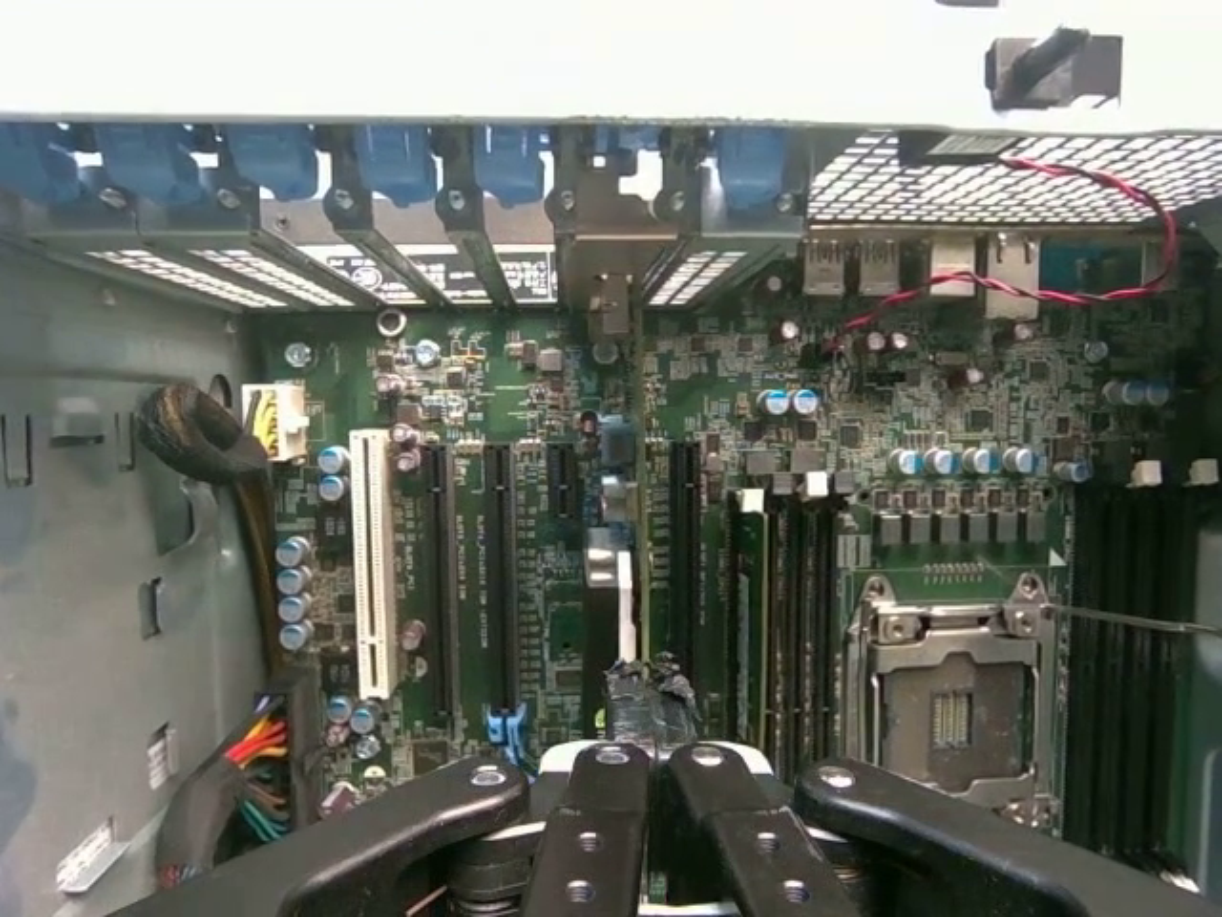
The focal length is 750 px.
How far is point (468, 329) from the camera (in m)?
0.246
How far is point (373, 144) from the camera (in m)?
0.122
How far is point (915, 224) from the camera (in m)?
0.217
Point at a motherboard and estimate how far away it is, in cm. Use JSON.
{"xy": [837, 507], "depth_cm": 25.3}
